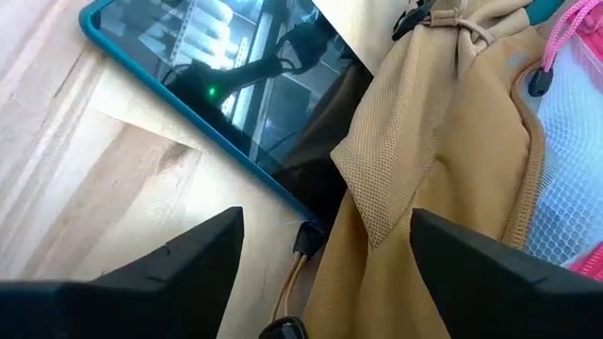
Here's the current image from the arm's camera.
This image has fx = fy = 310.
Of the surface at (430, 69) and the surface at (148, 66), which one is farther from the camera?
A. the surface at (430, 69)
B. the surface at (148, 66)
A

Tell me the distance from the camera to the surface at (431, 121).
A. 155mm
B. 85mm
A

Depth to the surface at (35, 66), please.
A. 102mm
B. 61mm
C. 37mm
A

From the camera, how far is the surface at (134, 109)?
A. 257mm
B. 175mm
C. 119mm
C

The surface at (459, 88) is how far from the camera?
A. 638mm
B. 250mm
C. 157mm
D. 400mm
C

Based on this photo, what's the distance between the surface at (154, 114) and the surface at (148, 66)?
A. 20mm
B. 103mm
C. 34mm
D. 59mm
A

